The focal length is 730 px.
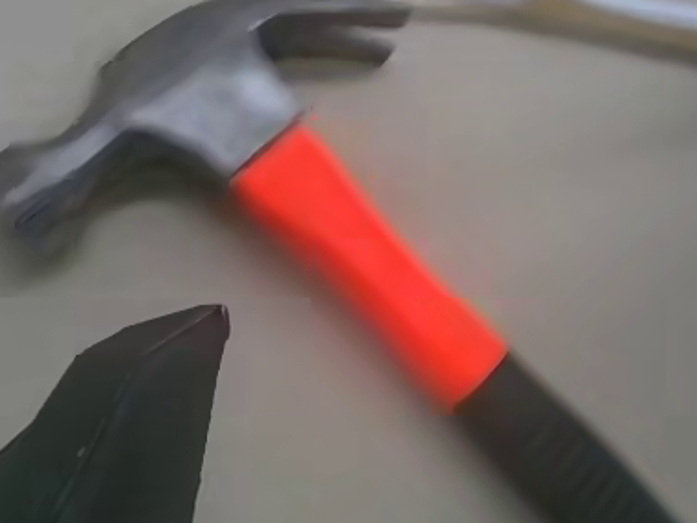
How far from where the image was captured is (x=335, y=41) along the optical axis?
18.2cm

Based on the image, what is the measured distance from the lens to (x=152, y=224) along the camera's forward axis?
159mm

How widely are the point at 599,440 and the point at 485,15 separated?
0.371 ft

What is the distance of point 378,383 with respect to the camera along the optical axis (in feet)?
0.504

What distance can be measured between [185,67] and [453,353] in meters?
0.089

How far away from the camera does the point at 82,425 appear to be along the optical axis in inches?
2.63

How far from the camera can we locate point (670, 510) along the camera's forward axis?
5.97 inches

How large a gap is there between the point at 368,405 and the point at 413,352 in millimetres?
15

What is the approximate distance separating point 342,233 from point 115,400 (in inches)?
3.68

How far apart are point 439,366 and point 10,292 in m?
0.087

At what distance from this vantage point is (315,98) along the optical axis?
17.4cm

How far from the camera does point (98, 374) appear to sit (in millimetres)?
74

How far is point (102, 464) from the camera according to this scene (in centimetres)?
6.6

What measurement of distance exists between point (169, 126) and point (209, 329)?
0.083m

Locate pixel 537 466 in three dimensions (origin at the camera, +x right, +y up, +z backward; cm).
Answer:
(4.0, -4.4, -15.1)

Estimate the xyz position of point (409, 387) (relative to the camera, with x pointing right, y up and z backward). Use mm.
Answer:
(13, -27, -154)

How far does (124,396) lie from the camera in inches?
2.77

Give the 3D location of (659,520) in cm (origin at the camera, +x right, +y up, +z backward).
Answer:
(6.7, -5.6, -14.9)
